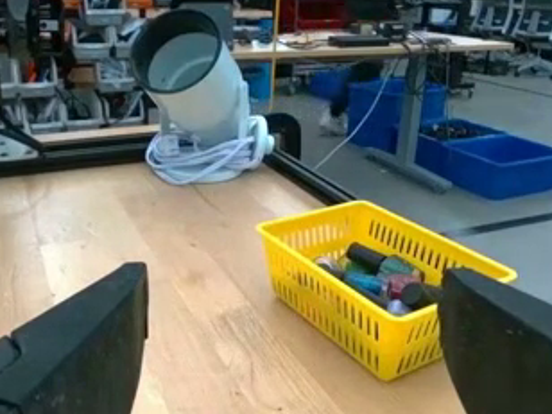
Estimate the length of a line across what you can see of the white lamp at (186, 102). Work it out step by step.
True size ~ 20.1 cm
Endpoints: (147, 24), (225, 179)
Size in the image = sqrt((225 - 147)**2 + (179 - 24)**2) = 174 px
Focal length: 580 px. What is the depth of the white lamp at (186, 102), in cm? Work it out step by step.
Depth = focal length * true size / size in the image = 580 * 20.1 / 174 = 67.0 cm
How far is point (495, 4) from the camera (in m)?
4.92
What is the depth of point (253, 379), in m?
0.36
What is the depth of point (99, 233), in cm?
55.5
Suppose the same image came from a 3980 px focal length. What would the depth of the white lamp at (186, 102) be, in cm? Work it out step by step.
Depth = focal length * true size / size in the image = 3980 * 20.1 / 174 = 459.8 cm
